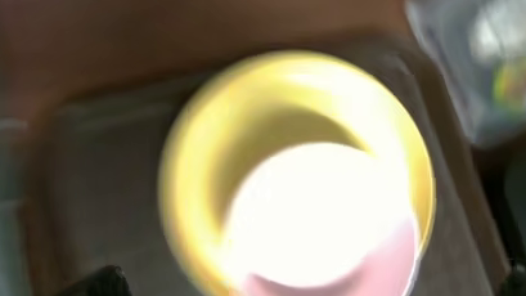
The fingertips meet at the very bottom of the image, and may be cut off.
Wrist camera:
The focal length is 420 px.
gripper lateral delta to the yellow plate at 189,167: 80mm to the left
depth reading for the yellow plate at 189,167: 267mm
